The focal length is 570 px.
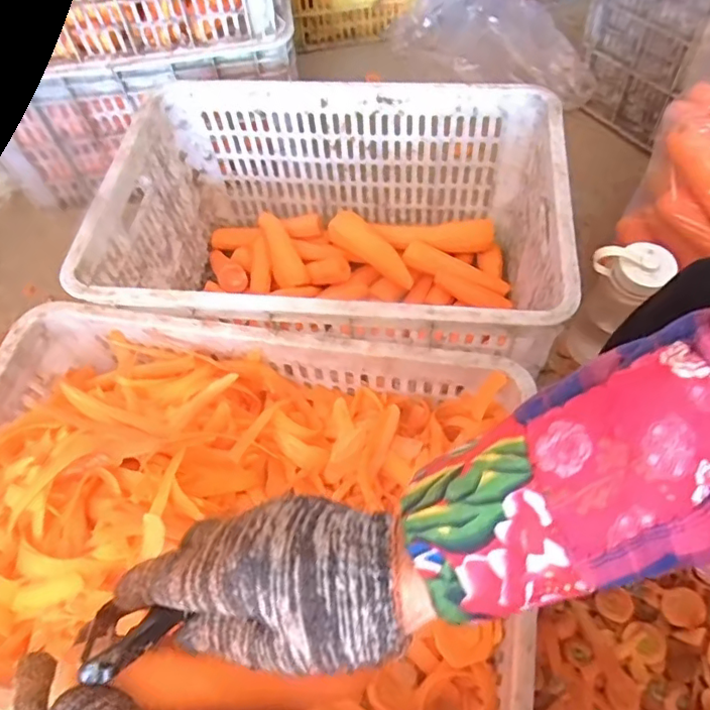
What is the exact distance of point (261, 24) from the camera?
0.794 m

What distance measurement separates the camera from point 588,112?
106.8 cm

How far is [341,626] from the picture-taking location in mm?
239

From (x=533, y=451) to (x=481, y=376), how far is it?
33.6cm

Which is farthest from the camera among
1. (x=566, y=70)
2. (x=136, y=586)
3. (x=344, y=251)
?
(x=566, y=70)

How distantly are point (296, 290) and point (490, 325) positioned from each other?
383 millimetres

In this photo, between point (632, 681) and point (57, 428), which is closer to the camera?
point (57, 428)

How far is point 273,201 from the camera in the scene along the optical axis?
2.941ft

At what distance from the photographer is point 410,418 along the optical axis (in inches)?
23.75

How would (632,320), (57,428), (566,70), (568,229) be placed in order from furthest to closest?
(566,70) > (568,229) > (57,428) > (632,320)

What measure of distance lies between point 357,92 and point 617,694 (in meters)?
0.755

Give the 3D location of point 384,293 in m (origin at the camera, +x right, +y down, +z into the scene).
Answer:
(0.044, -0.090, 0.846)

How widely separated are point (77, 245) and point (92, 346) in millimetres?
116

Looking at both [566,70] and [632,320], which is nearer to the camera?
[632,320]

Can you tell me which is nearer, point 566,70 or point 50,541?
point 50,541

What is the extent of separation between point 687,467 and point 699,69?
2.975ft

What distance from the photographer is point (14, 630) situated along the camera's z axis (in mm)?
468

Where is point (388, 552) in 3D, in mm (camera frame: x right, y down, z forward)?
(15, 87, 254)

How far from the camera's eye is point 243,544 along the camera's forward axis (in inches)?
9.90

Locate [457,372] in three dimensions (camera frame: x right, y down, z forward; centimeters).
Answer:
(9.9, 1.7, 55.5)

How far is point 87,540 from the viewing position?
0.458 metres

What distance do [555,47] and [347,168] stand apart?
0.527m

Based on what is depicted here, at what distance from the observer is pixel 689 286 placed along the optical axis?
1.303ft
